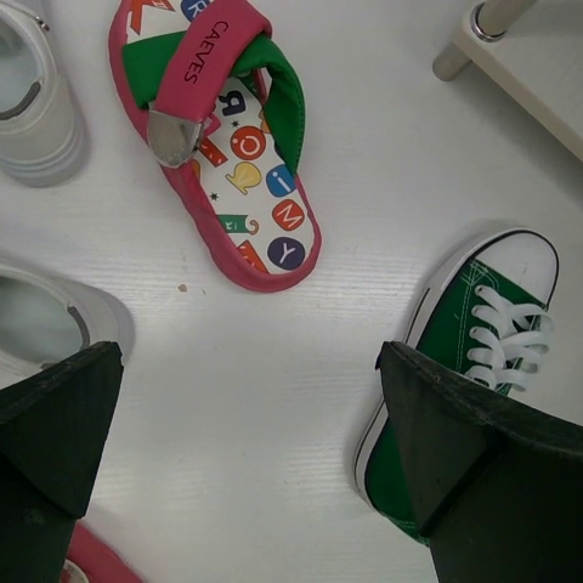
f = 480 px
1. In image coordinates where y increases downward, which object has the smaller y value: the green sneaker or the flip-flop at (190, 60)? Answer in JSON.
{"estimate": "the flip-flop"}
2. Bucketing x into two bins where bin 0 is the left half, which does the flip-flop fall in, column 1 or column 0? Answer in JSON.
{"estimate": "column 0"}
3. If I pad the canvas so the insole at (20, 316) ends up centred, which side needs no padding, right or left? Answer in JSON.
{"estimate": "right"}
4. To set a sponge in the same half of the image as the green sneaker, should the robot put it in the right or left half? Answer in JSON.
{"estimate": "right"}
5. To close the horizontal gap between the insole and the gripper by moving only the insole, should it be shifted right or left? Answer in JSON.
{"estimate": "right"}
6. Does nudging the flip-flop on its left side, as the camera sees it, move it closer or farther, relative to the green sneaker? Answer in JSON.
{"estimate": "closer"}
